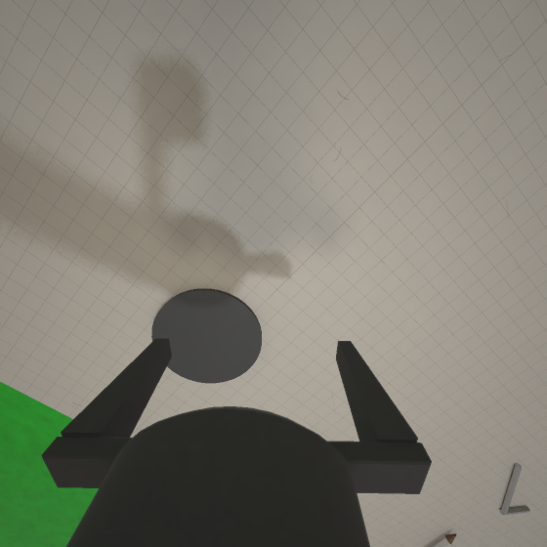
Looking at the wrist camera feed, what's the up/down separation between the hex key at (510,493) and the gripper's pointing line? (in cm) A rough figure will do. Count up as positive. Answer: -26
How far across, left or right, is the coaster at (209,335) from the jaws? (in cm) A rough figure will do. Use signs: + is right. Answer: -4
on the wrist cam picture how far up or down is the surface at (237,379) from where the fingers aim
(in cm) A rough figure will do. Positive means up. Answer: -9
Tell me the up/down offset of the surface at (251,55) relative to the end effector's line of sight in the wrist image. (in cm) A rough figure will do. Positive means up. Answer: +14
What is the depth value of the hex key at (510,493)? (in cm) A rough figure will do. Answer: 28
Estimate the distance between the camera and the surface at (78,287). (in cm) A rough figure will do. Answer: 19
